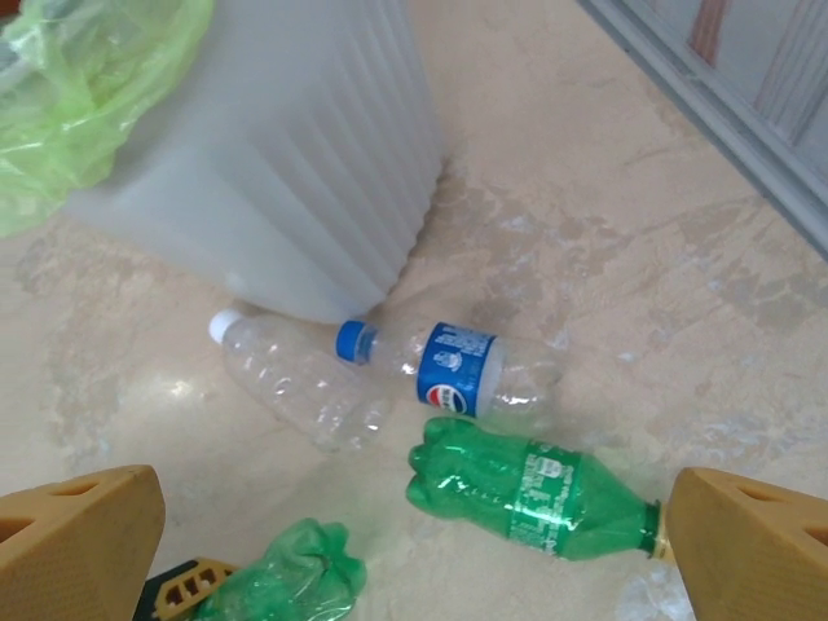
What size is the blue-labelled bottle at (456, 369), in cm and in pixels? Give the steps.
True size: about 15.2 cm
Endpoints: (336, 342), (552, 391)
Size in the image = sqrt((552 - 336)^2 + (391 - 342)^2) = 221 px
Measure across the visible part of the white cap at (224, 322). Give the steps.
True size: about 3.0 cm
Endpoints: (211, 336), (236, 310)
Size in the image = sqrt((236 - 211)^2 + (336 - 310)^2) = 36 px
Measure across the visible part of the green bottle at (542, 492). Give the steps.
True size: about 5.7 cm
Endpoints: (527, 545), (555, 447)
Size in the image = sqrt((555 - 527)^2 + (545 - 447)^2) = 102 px
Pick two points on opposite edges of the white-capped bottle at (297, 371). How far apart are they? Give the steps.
True size: about 6.1 cm
Endpoints: (267, 407), (322, 343)
Size in the image = sqrt((322 - 267)^2 + (407 - 343)^2) = 84 px
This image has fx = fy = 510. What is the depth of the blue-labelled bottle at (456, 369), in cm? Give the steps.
Distance from the camera = focal length * true size / size in the image = 510 * 15.2 / 221 = 35.1 cm
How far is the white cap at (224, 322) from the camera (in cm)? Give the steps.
Distance from the camera = focal length * true size / size in the image = 510 * 3.0 / 36 = 42.5 cm
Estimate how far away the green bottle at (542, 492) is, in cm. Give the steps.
Distance from the camera = focal length * true size / size in the image = 510 * 5.7 / 102 = 28.5 cm
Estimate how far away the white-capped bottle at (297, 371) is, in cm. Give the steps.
Distance from the camera = focal length * true size / size in the image = 510 * 6.1 / 84 = 37.0 cm
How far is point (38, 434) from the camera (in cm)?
48.8
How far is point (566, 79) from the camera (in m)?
0.435
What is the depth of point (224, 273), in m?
0.298
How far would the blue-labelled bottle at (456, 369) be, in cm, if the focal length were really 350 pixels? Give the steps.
Distance from the camera = focal length * true size / size in the image = 350 * 15.2 / 221 = 24.1 cm
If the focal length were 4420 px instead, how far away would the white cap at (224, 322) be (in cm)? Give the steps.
Distance from the camera = focal length * true size / size in the image = 4420 * 3.0 / 36 = 368.3 cm
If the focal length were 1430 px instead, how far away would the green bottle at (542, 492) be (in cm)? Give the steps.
Distance from the camera = focal length * true size / size in the image = 1430 * 5.7 / 102 = 79.9 cm
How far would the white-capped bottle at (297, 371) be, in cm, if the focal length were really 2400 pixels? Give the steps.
Distance from the camera = focal length * true size / size in the image = 2400 * 6.1 / 84 = 174.3 cm
